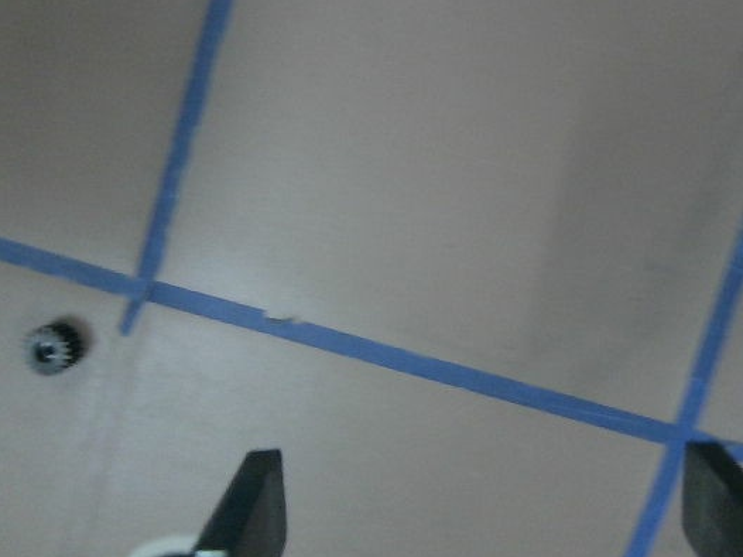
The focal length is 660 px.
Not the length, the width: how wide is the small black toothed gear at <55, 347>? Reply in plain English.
About 2.8 centimetres.
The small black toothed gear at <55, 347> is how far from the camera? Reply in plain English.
Close to 30.6 centimetres.
